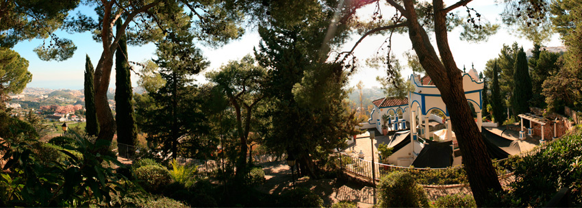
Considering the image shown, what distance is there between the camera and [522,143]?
17016mm

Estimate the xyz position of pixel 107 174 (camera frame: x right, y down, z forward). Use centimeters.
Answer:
(-127, 48, 203)

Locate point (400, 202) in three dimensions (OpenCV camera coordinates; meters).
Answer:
(2.28, 2.05, 6.14)

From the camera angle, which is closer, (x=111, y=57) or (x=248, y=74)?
(x=111, y=57)

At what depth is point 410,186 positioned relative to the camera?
620cm

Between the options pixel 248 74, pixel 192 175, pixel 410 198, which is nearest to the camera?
pixel 410 198

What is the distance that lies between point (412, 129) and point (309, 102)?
31.9 feet

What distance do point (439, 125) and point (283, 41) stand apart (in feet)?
39.4

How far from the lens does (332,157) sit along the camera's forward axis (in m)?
11.3

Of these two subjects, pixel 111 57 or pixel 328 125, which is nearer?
pixel 111 57

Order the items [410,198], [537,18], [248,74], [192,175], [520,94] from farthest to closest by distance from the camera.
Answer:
[520,94] → [248,74] → [192,175] → [410,198] → [537,18]

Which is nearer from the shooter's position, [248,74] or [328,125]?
[328,125]

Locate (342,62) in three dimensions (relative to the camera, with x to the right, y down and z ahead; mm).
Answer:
(1034, -840, 5961)

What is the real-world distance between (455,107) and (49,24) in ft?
38.1

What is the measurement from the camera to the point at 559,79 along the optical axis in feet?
54.9

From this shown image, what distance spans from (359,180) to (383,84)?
4.60 m

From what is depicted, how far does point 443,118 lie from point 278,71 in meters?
18.8

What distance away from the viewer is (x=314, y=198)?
690 cm

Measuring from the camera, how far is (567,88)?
53.7 ft

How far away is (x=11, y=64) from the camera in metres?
14.4

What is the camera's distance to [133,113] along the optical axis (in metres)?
15.1

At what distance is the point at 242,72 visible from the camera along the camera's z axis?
13344 mm

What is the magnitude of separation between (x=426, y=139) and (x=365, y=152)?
434 cm
